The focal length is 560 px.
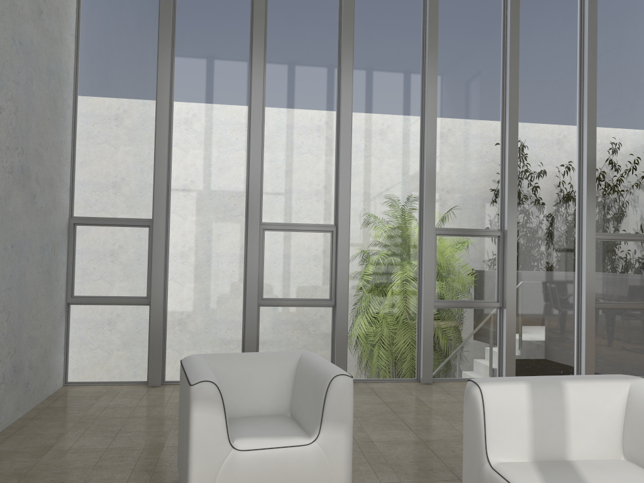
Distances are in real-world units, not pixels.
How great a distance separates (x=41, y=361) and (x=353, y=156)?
3.49 m

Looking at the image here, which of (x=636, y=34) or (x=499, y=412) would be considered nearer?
(x=499, y=412)

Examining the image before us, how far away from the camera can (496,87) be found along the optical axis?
20.0ft

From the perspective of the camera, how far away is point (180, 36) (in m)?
5.62

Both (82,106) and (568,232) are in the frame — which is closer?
(82,106)

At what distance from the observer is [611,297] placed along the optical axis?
6.23 metres

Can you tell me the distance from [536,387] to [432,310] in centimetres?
313

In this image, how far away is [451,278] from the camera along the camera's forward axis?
5.96 metres

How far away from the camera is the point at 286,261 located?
5715 mm

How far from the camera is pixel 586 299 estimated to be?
19.9 ft

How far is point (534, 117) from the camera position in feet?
20.2

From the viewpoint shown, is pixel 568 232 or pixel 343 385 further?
pixel 568 232

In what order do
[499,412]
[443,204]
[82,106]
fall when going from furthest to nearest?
[443,204]
[82,106]
[499,412]

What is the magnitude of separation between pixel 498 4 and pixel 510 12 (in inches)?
7.6

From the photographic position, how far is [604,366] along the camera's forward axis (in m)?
6.19

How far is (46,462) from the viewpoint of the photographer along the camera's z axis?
134 inches

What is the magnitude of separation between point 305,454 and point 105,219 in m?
3.64

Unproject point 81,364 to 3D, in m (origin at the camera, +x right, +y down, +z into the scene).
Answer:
(-2.33, 1.19, 5.41)

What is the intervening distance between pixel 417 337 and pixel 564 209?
85.6 inches

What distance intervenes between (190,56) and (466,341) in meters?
4.12

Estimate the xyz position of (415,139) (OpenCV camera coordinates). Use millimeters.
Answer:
(996, -1083, 5946)

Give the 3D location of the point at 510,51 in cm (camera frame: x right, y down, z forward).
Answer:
(203, -204, 600)

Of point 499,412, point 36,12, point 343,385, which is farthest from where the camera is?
point 36,12
